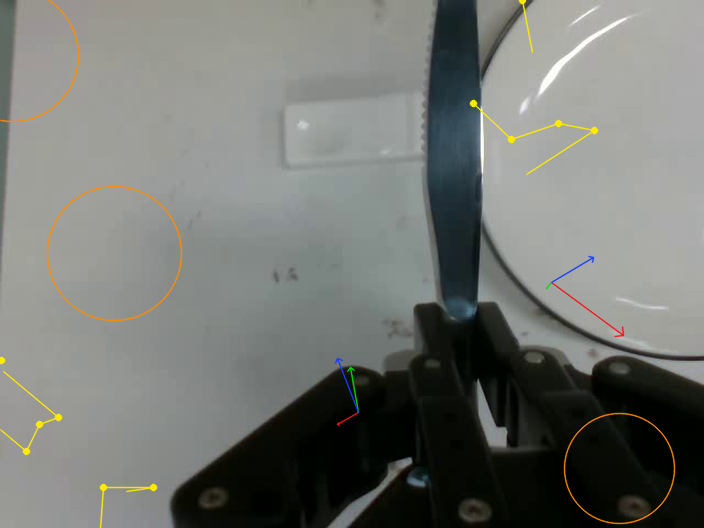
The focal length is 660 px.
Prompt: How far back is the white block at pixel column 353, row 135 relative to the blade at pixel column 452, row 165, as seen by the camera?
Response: Something like 0.149 m.

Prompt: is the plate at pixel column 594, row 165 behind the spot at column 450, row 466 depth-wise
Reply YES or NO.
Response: YES

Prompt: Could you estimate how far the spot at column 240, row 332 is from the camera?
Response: Around 0.357 m.

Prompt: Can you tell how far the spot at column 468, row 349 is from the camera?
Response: 0.186 m, roughly.

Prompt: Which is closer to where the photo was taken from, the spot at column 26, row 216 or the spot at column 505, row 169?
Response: The nearer one is the spot at column 505, row 169.

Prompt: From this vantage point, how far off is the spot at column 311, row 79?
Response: It's 0.349 m away.

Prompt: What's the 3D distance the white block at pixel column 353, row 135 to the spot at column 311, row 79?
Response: The distance is about 0.046 m.

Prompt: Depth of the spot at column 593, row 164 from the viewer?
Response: About 0.310 m from the camera.

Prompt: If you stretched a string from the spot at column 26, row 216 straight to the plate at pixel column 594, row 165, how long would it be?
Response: The distance is about 0.311 m.

